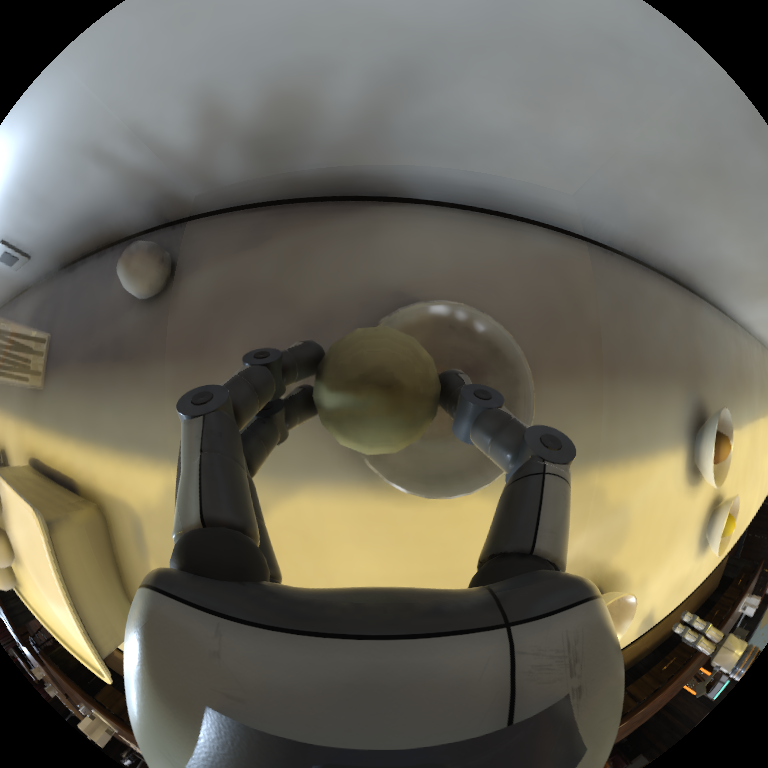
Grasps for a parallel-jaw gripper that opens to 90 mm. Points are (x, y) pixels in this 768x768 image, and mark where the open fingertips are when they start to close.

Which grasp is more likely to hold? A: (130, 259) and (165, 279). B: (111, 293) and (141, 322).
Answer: A

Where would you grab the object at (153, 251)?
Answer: [[127, 297], [162, 241]]

